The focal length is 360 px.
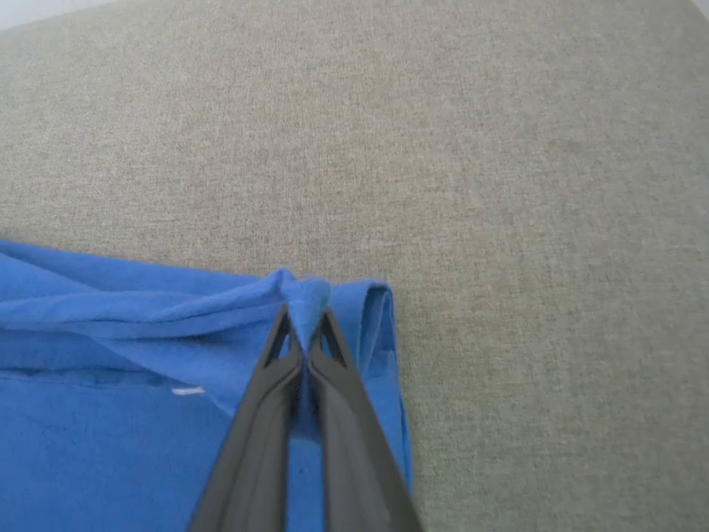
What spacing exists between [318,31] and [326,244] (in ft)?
0.537

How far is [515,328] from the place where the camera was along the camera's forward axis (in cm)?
16.6

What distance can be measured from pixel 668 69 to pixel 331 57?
19.9 centimetres

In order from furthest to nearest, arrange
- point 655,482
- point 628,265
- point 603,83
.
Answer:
1. point 603,83
2. point 628,265
3. point 655,482

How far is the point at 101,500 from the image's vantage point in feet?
0.455

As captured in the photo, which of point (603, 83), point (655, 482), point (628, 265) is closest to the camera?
point (655, 482)

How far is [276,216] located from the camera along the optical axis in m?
0.186

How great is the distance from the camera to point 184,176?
19.7 cm

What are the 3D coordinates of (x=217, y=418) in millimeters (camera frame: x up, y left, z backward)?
(-64, 57, -146)

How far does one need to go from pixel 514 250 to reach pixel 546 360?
50 millimetres

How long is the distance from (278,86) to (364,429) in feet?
0.711

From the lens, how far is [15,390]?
15.1 centimetres

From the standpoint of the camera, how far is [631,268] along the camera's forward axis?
0.176 meters

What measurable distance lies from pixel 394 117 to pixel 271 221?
3.62 inches

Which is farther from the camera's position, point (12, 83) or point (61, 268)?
point (12, 83)

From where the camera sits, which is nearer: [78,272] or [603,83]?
[78,272]

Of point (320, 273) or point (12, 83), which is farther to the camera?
point (12, 83)

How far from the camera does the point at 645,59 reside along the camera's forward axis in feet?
0.755

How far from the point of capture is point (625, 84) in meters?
0.220

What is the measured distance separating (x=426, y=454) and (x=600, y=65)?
237 mm

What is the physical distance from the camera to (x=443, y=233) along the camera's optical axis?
18.1cm

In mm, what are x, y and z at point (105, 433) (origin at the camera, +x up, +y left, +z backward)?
(-74, 109, -146)

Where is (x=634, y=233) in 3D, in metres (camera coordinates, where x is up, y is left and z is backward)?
(0.015, -0.129, -0.182)
